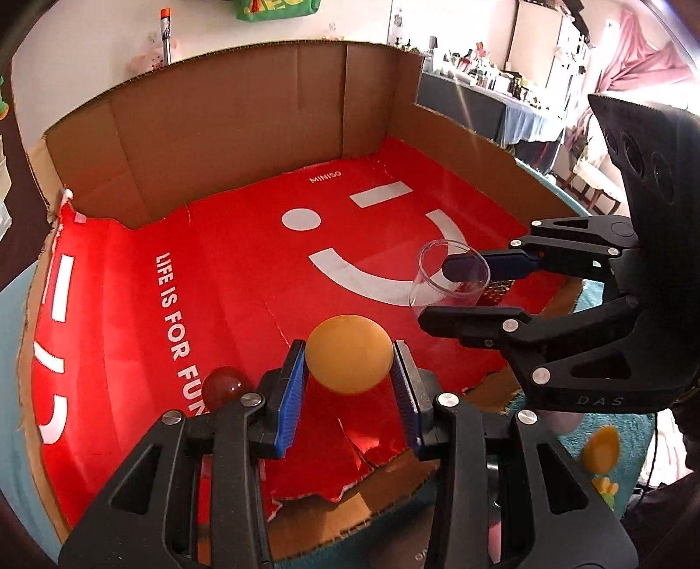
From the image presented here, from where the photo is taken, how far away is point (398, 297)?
173mm

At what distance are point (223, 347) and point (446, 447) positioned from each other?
0.126 metres

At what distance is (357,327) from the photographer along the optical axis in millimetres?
115

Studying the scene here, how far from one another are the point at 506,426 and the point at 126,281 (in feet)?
0.780

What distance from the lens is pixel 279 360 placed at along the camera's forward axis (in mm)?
139

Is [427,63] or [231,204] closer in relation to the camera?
[231,204]

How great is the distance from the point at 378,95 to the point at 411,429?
29.8cm

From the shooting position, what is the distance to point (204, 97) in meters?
0.158

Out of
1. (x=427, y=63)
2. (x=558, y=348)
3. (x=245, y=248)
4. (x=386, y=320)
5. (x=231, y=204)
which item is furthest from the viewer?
(x=427, y=63)

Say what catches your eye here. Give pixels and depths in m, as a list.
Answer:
- orange ball (348, 353): 0.106 m
- cup (453, 275): 0.155 m
- cut-open cardboard box (218, 131): 0.188 m
- dark red ball (226, 385): 0.106 m

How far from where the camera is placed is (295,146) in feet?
0.799

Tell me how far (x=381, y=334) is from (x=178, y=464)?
93 millimetres

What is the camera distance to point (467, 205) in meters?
0.234

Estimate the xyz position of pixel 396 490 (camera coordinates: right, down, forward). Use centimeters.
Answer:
(1.8, 7.7, 7.4)

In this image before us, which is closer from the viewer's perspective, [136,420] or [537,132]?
[136,420]

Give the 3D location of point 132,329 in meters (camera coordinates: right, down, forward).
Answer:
(-0.141, 0.033, 0.134)

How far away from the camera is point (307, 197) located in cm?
23.8

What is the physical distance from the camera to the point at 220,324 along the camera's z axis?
0.149m
